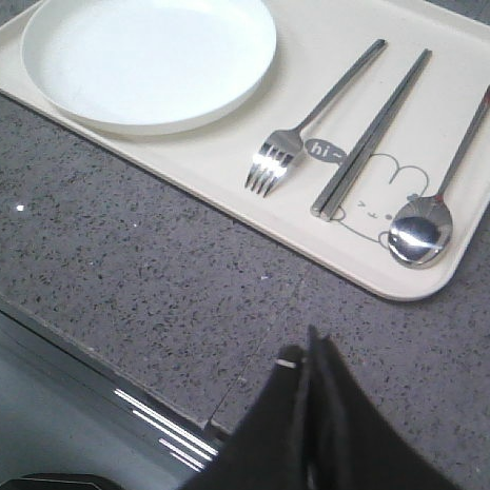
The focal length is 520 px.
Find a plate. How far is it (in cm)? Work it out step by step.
Pixel: (139, 67)
Edge pixels: (24, 67), (268, 67)
Apparent size = 268 - 24 = 244 px
Physical size ≈ 17.1 cm
Distance from the camera = focal length · physical size / apparent size = 520 · 17.1 / 244 = 36.4 cm
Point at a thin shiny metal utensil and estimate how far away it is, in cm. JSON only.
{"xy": [327, 204], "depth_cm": 33.4}
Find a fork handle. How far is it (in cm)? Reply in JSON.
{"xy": [380, 42], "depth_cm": 42.0}
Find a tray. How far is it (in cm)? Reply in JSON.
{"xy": [324, 34], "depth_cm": 42.6}
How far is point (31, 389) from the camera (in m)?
1.01
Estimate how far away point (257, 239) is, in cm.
32.4
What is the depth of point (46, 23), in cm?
39.9
